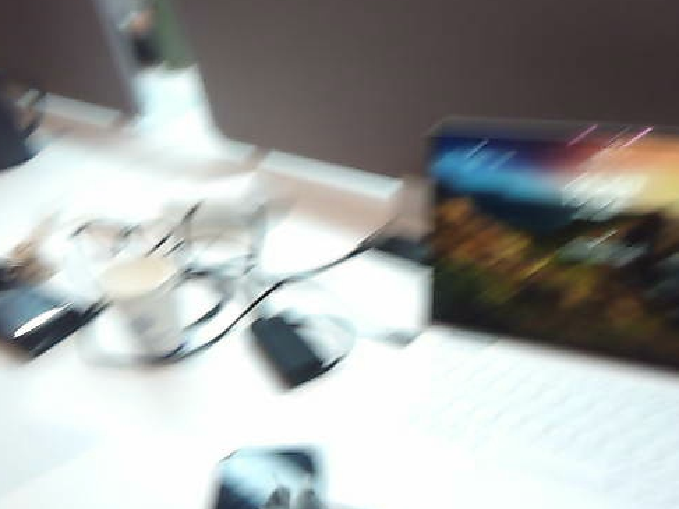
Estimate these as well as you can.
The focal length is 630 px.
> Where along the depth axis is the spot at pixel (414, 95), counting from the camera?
74.5 cm
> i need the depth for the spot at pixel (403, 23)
70.5 cm
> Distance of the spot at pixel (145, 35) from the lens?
169.9 cm
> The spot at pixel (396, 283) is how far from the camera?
69.1 cm
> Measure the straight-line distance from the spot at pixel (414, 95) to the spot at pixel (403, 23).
8.3 cm
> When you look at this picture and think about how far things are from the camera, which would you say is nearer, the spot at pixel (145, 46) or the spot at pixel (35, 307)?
The spot at pixel (35, 307)
